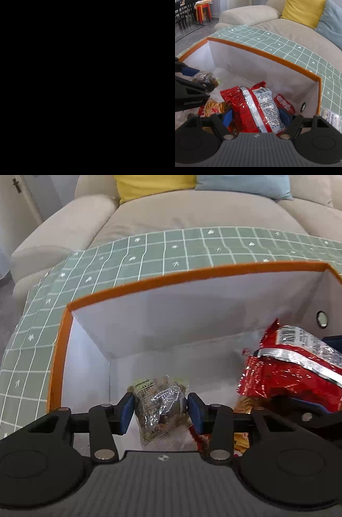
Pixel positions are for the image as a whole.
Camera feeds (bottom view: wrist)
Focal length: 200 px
Comparing the orange-rimmed box at 62,343 and pixel 61,271, the more distant object is pixel 61,271.
Looking at pixel 212,292 and pixel 6,266, the camera sits closer to pixel 212,292.
The camera's distance to pixel 40,292 comes out to 40.0cm.
The depth of pixel 302,357 is 13.0cm.
Of pixel 276,232 and pixel 261,439, the one with the larger depth is pixel 276,232.
Pixel 261,439 lies at a distance from pixel 61,271 of about 54.4cm.
Between the orange-rimmed box at 62,343 and pixel 212,292, the distance is 14.6cm.
